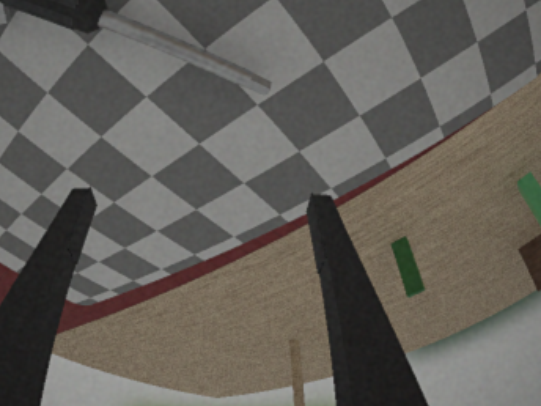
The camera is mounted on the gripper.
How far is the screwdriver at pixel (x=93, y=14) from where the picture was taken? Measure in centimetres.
10.2
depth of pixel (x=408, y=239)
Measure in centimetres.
175.5
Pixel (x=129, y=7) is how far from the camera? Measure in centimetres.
11.6
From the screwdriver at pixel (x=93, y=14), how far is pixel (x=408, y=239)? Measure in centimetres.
186.4
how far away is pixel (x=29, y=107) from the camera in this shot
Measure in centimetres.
14.5
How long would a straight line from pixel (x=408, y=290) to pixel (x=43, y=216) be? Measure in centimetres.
168.0
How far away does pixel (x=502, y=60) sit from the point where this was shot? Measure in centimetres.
15.0
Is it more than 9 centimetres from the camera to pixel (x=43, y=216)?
yes
